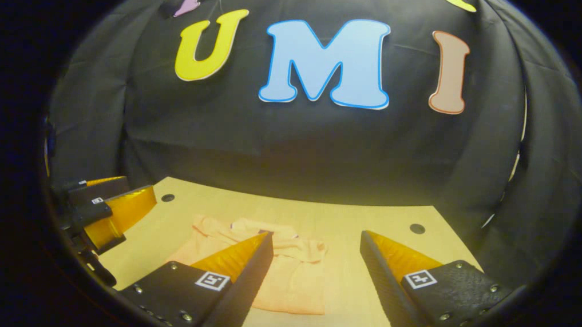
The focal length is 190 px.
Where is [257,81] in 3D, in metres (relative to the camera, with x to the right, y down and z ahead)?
(-0.099, -0.256, 0.458)

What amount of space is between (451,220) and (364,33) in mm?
778

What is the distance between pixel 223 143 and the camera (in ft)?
1.853

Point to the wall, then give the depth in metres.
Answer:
(316, 142), 0.498 metres

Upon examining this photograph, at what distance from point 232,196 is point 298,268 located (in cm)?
37.9

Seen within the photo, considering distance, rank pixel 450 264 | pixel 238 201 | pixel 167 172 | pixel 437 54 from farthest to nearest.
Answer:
1. pixel 167 172
2. pixel 238 201
3. pixel 437 54
4. pixel 450 264

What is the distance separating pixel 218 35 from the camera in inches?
16.51

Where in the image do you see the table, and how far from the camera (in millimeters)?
(384, 222), 480 millimeters

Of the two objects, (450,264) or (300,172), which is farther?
(300,172)

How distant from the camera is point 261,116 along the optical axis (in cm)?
49.7

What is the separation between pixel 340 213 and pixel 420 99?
0.454 meters

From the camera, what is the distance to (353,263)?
0.349 m

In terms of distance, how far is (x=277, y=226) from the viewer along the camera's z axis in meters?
0.473

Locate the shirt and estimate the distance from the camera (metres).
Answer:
(293, 285), 0.289 metres

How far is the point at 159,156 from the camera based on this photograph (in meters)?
0.653

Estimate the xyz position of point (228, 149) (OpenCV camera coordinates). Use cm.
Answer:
(-20.6, -5.0, 57.1)

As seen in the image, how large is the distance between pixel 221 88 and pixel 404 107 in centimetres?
53.1

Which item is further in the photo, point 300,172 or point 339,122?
point 300,172

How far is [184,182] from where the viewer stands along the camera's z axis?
0.679 metres

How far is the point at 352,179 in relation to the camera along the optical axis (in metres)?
0.535
